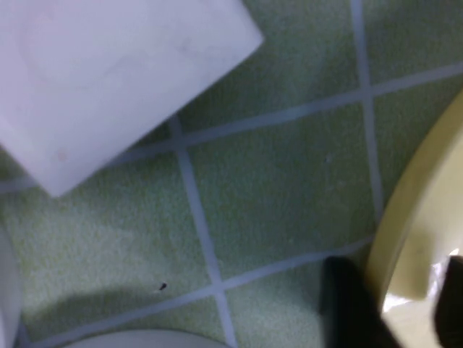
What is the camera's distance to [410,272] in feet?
0.39

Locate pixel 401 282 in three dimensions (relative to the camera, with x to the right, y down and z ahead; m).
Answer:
(0.047, 0.028, 0.120)

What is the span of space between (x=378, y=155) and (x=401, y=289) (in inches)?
1.47

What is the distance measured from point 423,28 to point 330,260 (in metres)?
0.07

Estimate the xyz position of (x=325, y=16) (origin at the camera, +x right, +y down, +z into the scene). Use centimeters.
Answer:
(2.4, -4.0, 10.8)

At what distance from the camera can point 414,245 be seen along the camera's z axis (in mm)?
118

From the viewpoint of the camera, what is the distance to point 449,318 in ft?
0.36

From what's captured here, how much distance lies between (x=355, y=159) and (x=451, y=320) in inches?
1.83

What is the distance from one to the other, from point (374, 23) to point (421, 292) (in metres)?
0.07

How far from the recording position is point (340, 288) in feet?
0.30

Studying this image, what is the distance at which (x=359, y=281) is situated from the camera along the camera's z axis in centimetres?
9.6

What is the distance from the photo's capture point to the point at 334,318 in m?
0.08

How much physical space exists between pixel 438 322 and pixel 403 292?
1.1 centimetres

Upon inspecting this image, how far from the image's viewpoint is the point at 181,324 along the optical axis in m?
0.12

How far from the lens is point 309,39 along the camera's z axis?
109mm

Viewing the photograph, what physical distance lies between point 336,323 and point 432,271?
0.06 meters

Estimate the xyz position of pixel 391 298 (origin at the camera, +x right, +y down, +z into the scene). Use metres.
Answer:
(0.045, 0.033, 0.121)

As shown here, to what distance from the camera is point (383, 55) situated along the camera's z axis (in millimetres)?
114
